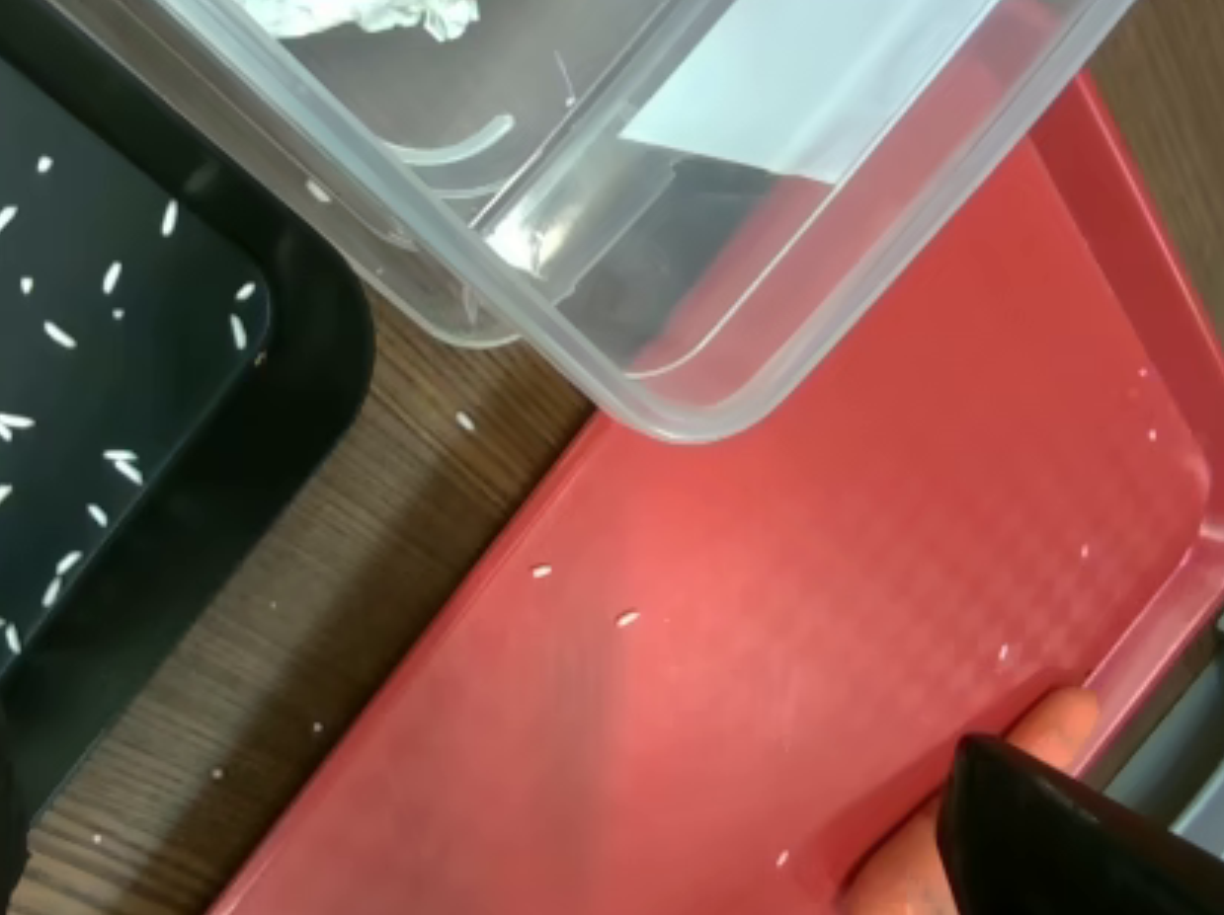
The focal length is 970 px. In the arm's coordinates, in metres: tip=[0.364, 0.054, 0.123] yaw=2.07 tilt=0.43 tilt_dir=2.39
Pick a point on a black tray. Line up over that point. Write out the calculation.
Black tray: at (217, 353)
Spot straight below the gripper: (237, 421)
Gap right in the image ≈ -0.004 m
Gap up in the image ≈ 0.014 m
Image right, in the arm's axes = (cos(yaw), sin(yaw)) = (cos(2.07), sin(2.07)) = (-0.479, 0.878)
Image up, in the arm's axes = (-sin(yaw), cos(yaw)) = (-0.878, -0.479)
Move = gap right × image right + gap up × image up = -0.004 × (-0.479, 0.878) + 0.014 × (-0.878, -0.479) = (-0.010, -0.010) m
New position = tip + move = (0.364, 0.054) + (-0.010, -0.010) = (0.354, 0.044) m
Length of the move = √((-0.010)² + (-0.010)²) = 0.014 m
Lined up before the move (within 0.02 m)? 0.014 < 0.02, so yes
